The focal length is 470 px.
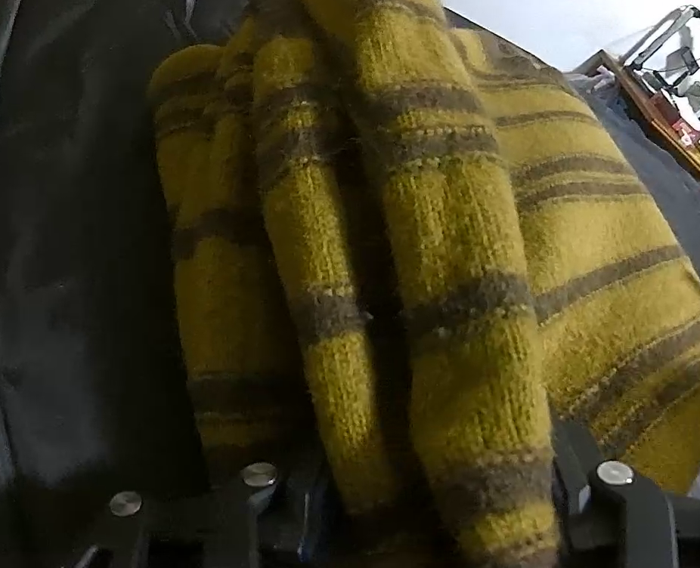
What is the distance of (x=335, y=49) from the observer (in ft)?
0.32

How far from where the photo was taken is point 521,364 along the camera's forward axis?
0.07 metres

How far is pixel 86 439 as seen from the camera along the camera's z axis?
125 mm

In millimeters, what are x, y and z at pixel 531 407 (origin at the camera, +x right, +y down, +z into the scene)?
(28, 20, 69)

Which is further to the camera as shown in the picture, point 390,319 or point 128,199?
point 128,199

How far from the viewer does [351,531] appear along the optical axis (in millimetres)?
79

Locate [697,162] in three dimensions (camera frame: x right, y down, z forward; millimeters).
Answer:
(1332, -481, 1416)

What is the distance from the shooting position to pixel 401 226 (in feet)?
0.26

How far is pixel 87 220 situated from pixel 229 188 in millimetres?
89

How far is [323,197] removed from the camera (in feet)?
0.29

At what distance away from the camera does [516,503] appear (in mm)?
64

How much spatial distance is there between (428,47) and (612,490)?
9.5cm

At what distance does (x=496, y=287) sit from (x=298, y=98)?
57mm

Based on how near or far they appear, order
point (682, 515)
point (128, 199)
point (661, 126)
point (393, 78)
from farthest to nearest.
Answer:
point (661, 126)
point (128, 199)
point (393, 78)
point (682, 515)

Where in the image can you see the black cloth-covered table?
[29,221]

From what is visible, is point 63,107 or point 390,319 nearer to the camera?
point 390,319

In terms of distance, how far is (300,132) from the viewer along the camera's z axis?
0.300 feet

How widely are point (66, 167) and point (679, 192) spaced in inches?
28.21
